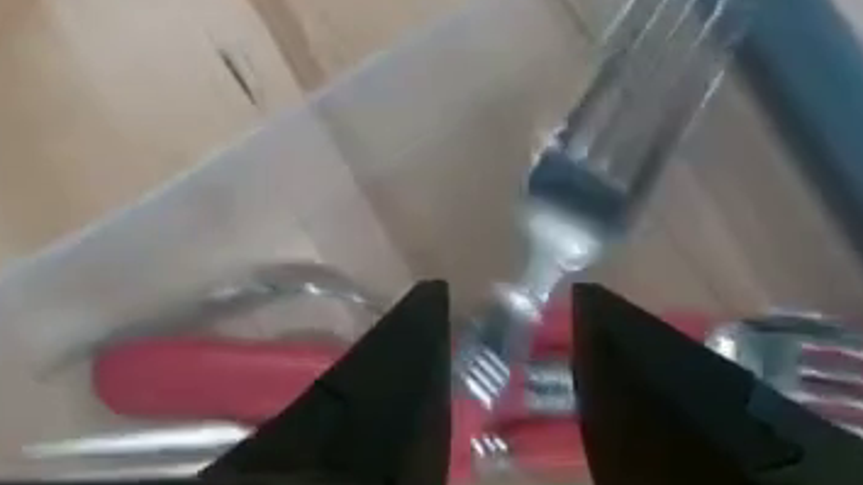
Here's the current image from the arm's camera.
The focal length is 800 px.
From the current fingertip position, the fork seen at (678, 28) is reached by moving 0.045 meters to the right, 0.023 meters up and 0.093 meters forward.
